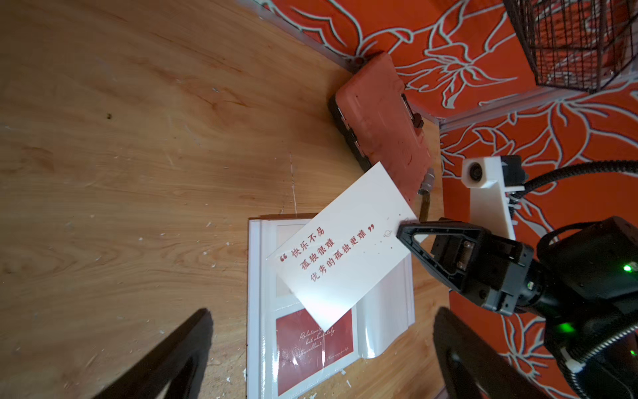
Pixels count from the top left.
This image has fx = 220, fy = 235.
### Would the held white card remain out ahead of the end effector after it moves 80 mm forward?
yes

